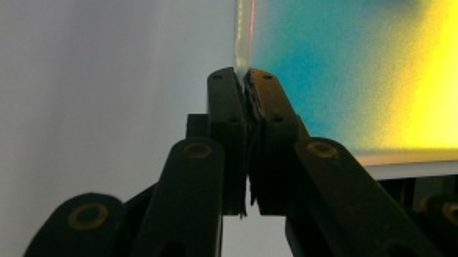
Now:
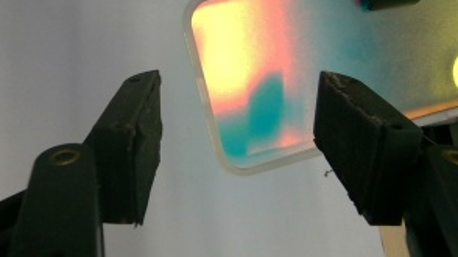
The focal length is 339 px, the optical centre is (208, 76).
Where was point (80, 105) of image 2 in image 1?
[98, 11]
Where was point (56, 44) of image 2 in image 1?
out of view
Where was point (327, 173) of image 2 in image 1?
hidden
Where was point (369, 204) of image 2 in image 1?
on the gripper
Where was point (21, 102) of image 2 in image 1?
out of view
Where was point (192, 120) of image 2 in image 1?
[209, 57]
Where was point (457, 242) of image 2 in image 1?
on the gripper
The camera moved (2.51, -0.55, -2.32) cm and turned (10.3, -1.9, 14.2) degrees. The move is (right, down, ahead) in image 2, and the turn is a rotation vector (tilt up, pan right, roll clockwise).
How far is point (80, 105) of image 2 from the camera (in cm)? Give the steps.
Match in image 1: (98, 11)
Lens distortion: small
Without the rotation = (98, 11) rotated by (-10.3, 1.9, -14.2) degrees = (106, 99)
Shift in x = 106 − 80 = 26 px
Pixels from centre = 106 − 208 = -102 px
Depth = (focal length × move right − pixels from centre × move ahead) / shift = (339 × 2.51 − (-102) × (-2.32)) / 26 = (850.89 − 236.64) / 26 = 614.25 / 26 = 23.6 cm
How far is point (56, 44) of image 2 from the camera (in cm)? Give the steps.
Match in image 1: out of view, so can't triangulate
Depth ≈ 23.5 cm
